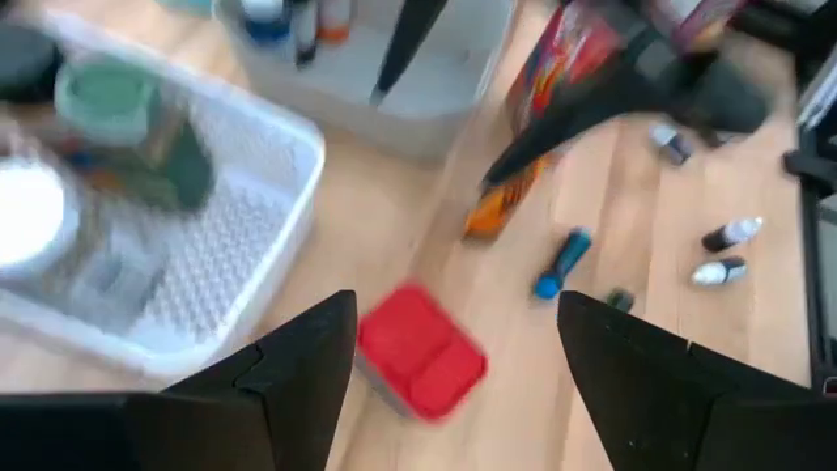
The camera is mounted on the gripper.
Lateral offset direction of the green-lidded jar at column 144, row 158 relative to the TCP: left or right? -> left
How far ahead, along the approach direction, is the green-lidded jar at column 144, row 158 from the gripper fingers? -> 0.125 meters
